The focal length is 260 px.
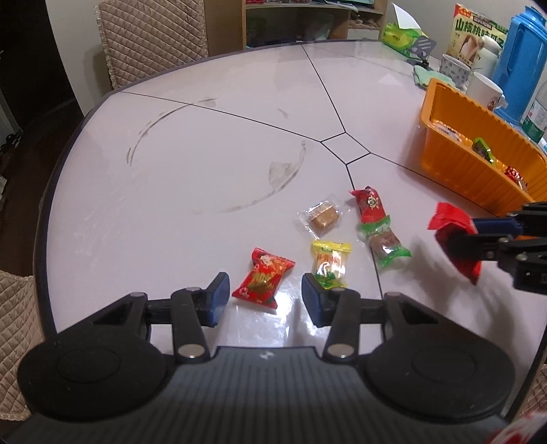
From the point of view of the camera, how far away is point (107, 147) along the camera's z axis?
11.46 inches

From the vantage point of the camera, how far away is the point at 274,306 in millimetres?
173

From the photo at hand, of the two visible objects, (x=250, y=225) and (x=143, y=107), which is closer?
(x=250, y=225)

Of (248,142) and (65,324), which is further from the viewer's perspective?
(248,142)

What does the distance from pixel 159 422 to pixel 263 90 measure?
40.7cm

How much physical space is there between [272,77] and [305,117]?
139 millimetres

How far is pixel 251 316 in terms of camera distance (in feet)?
0.586

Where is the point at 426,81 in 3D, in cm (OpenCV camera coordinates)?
(34.6, -29.1, 41.5)

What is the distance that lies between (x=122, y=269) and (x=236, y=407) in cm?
19.6

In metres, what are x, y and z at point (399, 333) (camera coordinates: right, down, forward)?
(0.039, 0.035, 0.062)

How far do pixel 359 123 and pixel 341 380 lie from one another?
0.340 metres

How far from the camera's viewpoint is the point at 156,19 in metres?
0.708

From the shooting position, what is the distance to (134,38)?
71.7 cm

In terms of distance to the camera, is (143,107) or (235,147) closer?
(235,147)

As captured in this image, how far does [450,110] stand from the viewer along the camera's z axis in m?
0.322

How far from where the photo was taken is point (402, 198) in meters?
0.246

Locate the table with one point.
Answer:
(205, 153)

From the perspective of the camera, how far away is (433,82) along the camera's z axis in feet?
0.991
